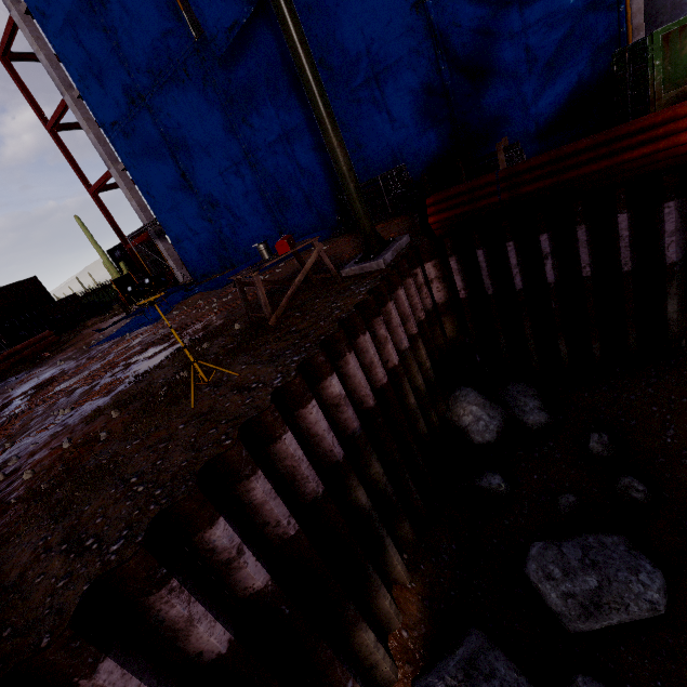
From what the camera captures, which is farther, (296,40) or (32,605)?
(296,40)

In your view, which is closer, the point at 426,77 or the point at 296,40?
the point at 296,40

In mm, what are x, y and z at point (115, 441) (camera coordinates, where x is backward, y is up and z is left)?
(-4303, -1222, 2834)

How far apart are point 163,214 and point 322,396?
18.7 meters

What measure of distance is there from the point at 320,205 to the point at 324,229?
1.19 m

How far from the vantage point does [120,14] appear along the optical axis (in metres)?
13.5

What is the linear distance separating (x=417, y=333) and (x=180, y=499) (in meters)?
4.71

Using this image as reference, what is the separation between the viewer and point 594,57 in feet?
27.4

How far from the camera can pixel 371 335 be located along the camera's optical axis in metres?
5.35

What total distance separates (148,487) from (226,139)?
15.2 metres

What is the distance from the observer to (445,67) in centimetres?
981

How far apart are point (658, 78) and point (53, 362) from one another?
2044cm

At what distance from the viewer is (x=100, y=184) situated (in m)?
22.6

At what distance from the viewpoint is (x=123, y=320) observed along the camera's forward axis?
18405 millimetres

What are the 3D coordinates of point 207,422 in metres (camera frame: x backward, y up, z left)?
(-3.84, -0.87, 1.51)

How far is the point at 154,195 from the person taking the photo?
1809cm

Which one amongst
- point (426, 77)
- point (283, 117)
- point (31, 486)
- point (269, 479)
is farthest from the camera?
point (283, 117)

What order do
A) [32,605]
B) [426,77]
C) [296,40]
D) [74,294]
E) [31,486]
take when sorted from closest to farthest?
[32,605] → [31,486] → [296,40] → [426,77] → [74,294]

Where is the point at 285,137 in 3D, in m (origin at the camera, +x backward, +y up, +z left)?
(-13.10, 7.78, 2.21)

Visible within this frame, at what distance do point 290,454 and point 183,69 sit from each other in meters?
16.5

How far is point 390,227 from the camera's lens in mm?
9860

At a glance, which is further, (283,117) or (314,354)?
(283,117)

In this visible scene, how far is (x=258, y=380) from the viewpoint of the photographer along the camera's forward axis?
4221 millimetres
